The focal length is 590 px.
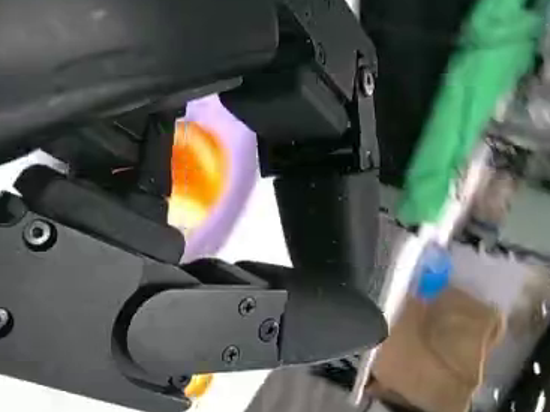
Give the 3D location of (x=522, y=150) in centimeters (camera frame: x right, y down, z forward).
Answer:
(62.4, -14.0, 147.8)

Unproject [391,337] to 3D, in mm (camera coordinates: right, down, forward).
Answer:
(283, 321, 1419)

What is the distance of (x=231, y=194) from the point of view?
453 millimetres

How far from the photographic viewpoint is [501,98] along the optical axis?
120.0 cm

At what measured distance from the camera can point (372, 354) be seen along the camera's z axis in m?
1.36

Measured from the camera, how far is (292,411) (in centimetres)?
423.8

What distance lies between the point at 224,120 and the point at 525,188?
115.0 cm

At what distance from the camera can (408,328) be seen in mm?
1419

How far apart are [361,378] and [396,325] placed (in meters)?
0.15

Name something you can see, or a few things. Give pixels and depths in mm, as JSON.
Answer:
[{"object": "plate", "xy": [236, 150], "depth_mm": 444}]

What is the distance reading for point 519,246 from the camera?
1254mm

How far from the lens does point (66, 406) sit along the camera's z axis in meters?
0.38

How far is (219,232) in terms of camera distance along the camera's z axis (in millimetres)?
449

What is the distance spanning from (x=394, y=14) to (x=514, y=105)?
3.161 feet
